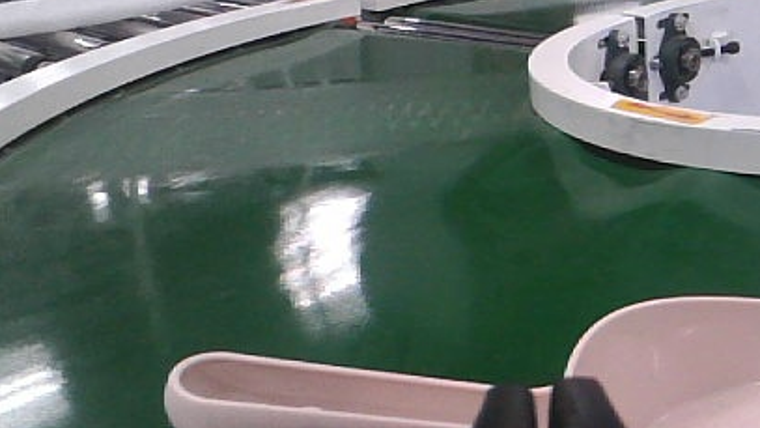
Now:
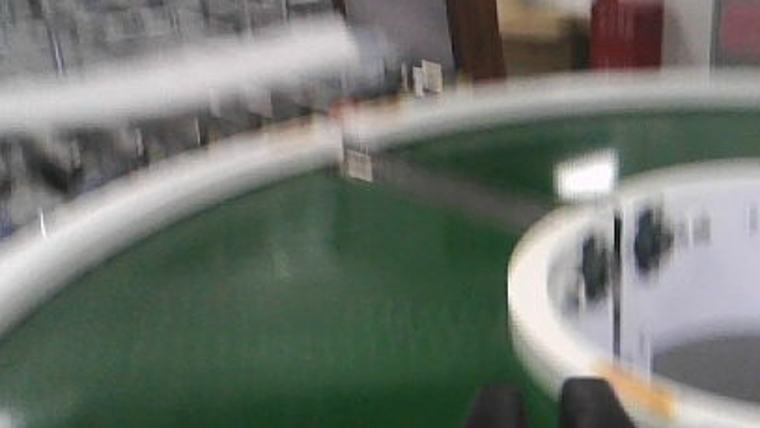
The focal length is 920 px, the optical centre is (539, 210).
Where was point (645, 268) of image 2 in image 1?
[671, 80]
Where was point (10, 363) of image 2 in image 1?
[31, 156]
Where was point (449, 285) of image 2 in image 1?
[469, 83]
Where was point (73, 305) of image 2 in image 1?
[94, 118]
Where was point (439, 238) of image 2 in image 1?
[459, 58]
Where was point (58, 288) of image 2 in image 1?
[79, 110]
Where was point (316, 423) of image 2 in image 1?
[337, 173]
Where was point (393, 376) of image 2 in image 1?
[413, 141]
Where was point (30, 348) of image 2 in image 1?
[52, 146]
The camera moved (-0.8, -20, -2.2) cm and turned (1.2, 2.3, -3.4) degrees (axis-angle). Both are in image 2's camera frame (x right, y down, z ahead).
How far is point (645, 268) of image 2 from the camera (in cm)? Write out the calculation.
In image 1: (671, 80)
Lens distortion: small
With the camera's turn undone = (671, 80) rotated by (-1.2, -2.3, 3.4) degrees = (640, 107)
Shift in y = 107 - 268 = -161 px
Pixels from centre = 107 - 210 = -103 px
Depth = (focal length * move down - pixels from centre * move ahead) / shift = (920 * (-20) - (-103) * (-2.2)) / (-161) = (-18400 - 226.6) / (-161) = -18626.6 / (-161) = 115.7 cm
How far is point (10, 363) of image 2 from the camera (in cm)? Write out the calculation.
In image 1: (31, 156)
Lens distortion: small
With the camera's turn undone = (31, 156) rotated by (-1.2, -2.3, 3.4) degrees = (-14, 142)
Shift in y = 142 - 363 = -221 px
Pixels from centre = 142 - 210 = -68 px
Depth = (focal length * move down - pixels from centre * move ahead) / shift = (920 * (-20) - (-68) * (-2.2)) / (-221) = (-18400 - 149.6) / (-221) = -18549.6 / (-221) = 83.9 cm
